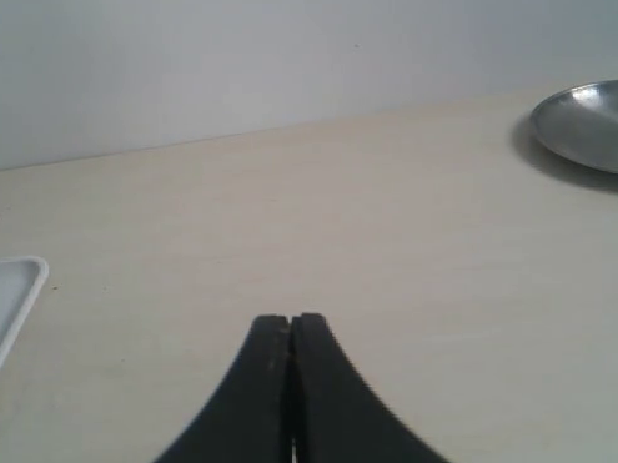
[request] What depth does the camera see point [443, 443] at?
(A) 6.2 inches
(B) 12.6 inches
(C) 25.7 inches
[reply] B
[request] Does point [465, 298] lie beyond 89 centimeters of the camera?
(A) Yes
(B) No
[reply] B
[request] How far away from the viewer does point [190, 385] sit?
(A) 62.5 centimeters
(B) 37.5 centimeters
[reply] B
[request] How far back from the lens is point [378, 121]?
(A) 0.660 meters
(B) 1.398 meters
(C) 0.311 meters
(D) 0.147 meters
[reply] A
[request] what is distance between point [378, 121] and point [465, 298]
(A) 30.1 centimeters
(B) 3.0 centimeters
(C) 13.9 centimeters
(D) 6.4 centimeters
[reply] A
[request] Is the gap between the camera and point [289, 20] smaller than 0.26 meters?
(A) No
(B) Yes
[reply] A
